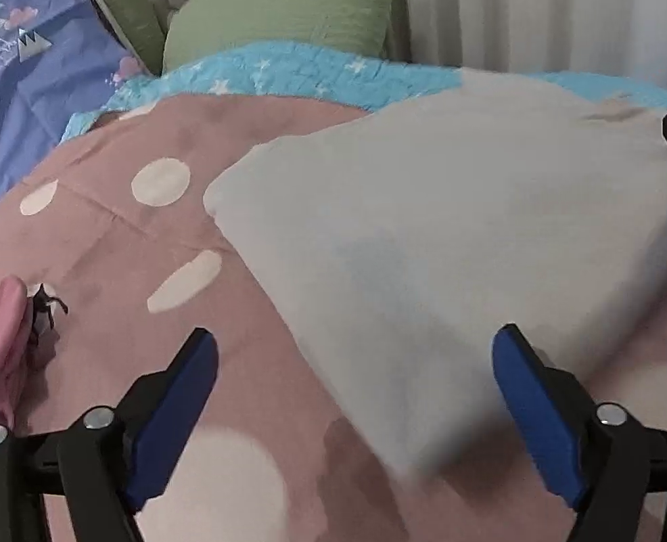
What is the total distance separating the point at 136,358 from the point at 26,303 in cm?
14.5

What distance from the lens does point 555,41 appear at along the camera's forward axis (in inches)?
24.53

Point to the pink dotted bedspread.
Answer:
[228, 492]

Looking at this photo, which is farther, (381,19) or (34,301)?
(381,19)

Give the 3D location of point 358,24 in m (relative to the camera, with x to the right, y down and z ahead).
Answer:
(0.033, -0.355, 0.533)

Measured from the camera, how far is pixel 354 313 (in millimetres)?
151

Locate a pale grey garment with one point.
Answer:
(452, 215)

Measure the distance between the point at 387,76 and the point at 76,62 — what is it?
2.190 feet

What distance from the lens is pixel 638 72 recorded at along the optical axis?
57.2cm

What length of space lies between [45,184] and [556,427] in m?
0.54

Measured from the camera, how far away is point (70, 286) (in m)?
0.31

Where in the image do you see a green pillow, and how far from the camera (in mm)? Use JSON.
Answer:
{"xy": [289, 18], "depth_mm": 571}

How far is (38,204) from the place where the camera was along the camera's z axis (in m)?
0.40

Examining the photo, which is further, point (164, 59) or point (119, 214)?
point (164, 59)

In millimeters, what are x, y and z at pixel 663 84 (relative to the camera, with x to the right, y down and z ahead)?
(633, -339, 557)

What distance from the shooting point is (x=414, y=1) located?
2.251 ft

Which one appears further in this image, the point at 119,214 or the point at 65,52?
the point at 65,52

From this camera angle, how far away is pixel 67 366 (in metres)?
0.23

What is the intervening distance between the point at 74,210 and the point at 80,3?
0.66 m

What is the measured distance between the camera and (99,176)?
40.0 cm
